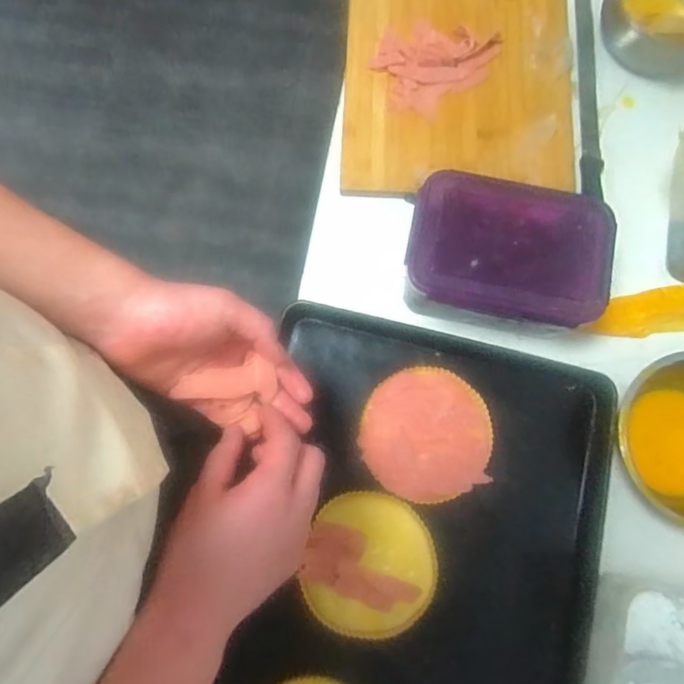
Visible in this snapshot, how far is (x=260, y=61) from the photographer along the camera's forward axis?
177.0cm

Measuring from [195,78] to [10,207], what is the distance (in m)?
1.65

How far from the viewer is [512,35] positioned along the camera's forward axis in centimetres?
72.5

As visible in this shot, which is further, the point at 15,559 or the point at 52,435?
the point at 52,435

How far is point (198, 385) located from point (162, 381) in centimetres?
2.8

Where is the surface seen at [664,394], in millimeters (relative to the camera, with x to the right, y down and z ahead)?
(375, 61, 616)

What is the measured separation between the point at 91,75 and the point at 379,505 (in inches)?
70.80

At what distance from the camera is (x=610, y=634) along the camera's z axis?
1.685ft

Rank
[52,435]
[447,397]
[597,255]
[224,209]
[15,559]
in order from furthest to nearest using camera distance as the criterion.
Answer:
[224,209]
[447,397]
[597,255]
[52,435]
[15,559]

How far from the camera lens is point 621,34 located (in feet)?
2.30

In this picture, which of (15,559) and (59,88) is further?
(59,88)

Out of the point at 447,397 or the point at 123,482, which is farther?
the point at 447,397

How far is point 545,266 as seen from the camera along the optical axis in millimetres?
545

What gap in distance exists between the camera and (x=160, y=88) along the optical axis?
1736 mm

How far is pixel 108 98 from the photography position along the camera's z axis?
173.2 centimetres

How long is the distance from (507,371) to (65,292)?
18.71 inches

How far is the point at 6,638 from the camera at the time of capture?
232 mm

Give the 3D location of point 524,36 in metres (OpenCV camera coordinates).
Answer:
(0.248, -0.416, 0.720)

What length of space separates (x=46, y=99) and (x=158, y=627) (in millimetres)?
1926

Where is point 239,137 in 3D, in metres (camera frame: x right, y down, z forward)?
(-0.330, -0.657, 1.703)

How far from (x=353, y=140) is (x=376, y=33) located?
15.9 centimetres

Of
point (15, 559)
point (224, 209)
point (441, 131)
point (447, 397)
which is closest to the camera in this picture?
point (15, 559)

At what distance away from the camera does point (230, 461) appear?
1.333 feet
